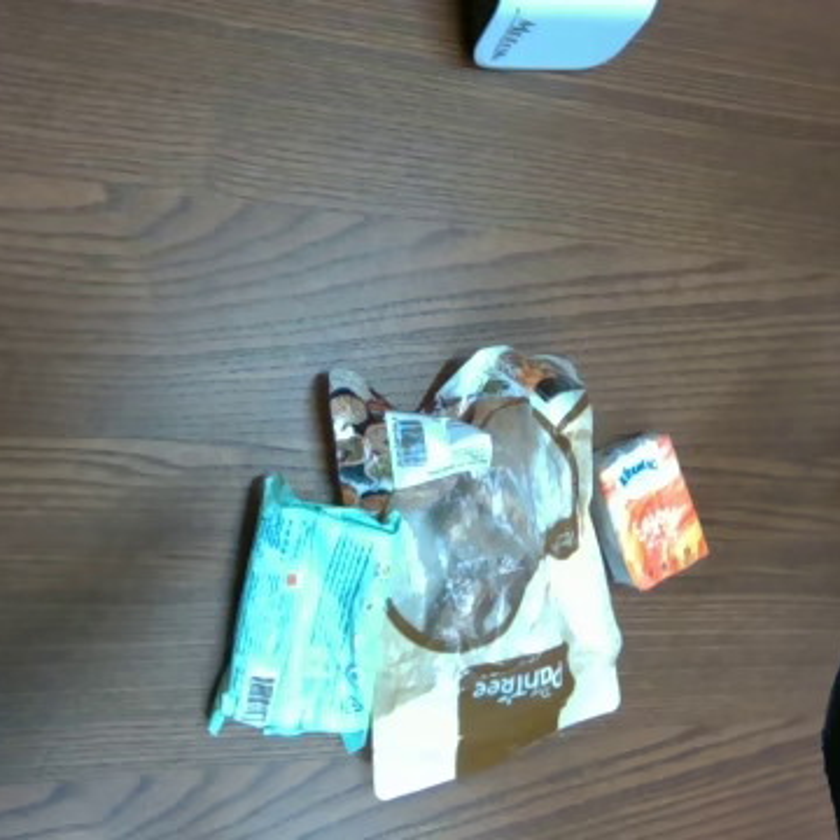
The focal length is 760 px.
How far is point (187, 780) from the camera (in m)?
0.370
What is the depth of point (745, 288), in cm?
46.5
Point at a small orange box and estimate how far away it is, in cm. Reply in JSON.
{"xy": [652, 537], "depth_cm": 41.4}
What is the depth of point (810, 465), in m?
0.477
